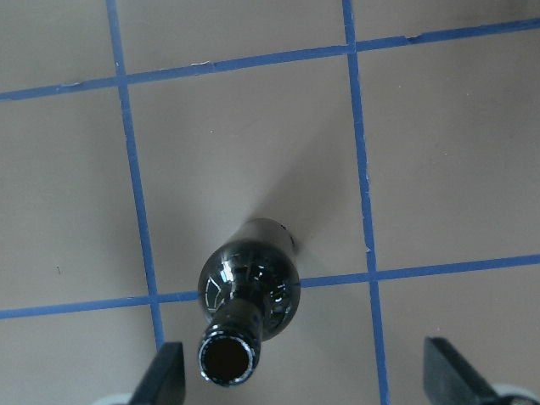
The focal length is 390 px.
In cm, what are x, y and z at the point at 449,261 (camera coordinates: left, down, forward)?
(-19.0, 6.2, 41.3)

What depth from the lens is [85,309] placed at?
1.457 ft

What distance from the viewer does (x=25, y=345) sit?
45.3 cm

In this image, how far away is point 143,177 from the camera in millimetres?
424

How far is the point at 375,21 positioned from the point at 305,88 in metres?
0.096

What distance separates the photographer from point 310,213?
0.417m

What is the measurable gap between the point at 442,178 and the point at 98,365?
43.2 cm

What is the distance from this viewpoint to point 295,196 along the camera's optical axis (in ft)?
1.364

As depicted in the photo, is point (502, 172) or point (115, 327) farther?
point (115, 327)

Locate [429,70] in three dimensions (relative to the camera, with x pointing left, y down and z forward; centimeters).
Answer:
(-16.1, -13.4, 39.4)

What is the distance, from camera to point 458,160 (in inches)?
15.80

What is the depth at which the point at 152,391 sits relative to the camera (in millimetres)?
113

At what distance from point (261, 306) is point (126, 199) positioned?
0.255 metres

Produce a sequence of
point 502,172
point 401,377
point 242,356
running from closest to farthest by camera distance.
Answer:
point 242,356 < point 502,172 < point 401,377

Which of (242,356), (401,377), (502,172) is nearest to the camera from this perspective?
(242,356)

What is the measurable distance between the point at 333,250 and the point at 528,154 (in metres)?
0.222

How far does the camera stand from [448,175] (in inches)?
15.88

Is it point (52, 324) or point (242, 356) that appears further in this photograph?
point (52, 324)

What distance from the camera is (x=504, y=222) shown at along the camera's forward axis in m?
0.405

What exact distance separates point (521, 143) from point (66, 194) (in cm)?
48.4

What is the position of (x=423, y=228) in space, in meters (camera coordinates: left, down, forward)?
(-0.161, 0.028, 0.411)

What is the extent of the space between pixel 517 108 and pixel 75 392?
57.4 cm
